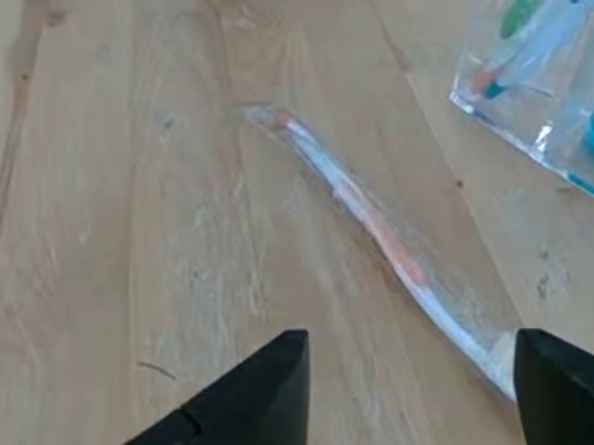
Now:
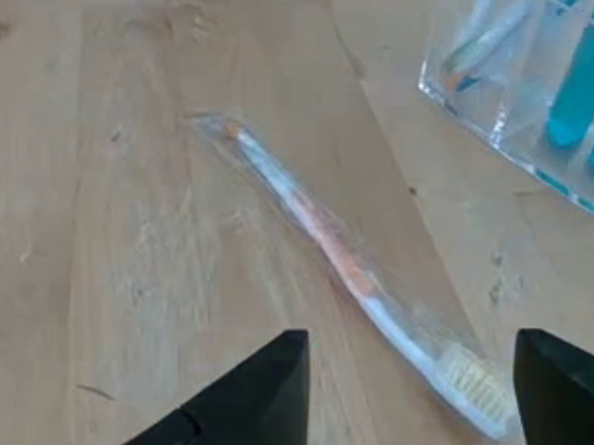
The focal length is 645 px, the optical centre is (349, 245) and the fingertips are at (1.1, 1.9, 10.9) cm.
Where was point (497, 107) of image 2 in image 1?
[537, 116]
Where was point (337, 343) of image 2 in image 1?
[389, 330]
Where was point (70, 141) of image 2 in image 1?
[124, 126]
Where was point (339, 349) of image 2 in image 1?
[391, 336]
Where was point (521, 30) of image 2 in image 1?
[558, 34]
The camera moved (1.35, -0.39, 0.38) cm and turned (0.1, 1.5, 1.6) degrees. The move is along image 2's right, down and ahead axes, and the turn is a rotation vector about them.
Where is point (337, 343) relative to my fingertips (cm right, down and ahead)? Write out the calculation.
In image 1: (389, 330)
Lens distortion: small
With the camera's turn undone = (389, 330) rotated by (-0.1, -1.5, -1.6) degrees = (374, 330)
Shift in x = 374 - 337 = 37 px
Pixels from centre = 374 - 349 = 25 px
Depth = (focal length * move right - pixels from centre * move ahead) / shift = (645 * 1.35 - 25 * 0.38) / 37 = (870.75 - 9.5) / 37 = 861.25 / 37 = 23.3 cm
Right of the camera = (x - centre x) * depth / focal length = (337 - 349) * 23.3 / 645 = -0.4 cm
Down from the camera = (y - centre y) * depth / focal length = (343 - 245) * 23.3 / 645 = 3.5 cm
Offset = (right, down, depth) - fingertips = (-0.4, 3.5, 23.3) - (1.1, 1.9, 10.9) = (-1.5, 1.6, 12.4) cm
If I closed now, would that point be between the fingertips? no
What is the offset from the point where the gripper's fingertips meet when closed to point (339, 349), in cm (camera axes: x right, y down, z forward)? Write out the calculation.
In image 1: (391, 336)
Lens distortion: small
With the camera's turn undone = (391, 336) rotated by (-0.1, -1.5, -1.6) degrees = (377, 336)
Shift in x = 377 - 339 = 38 px
Pixels from centre = 377 - 349 = 28 px
Depth = (focal length * move right - pixels from centre * move ahead) / shift = (645 * 1.35 - 28 * 0.38) / 38 = (870.75 - 10.64) / 38 = 860.11 / 38 = 22.6 cm
Right of the camera = (x - centre x) * depth / focal length = (339 - 349) * 22.6 / 645 = -0.4 cm
Down from the camera = (y - centre y) * depth / focal length = (349 - 245) * 22.6 / 645 = 3.6 cm
Offset = (right, down, depth) - fingertips = (-0.4, 3.6, 22.6) - (1.1, 1.9, 10.9) = (-1.5, 1.7, 11.7) cm
If I closed now, would that point be between the fingertips? no
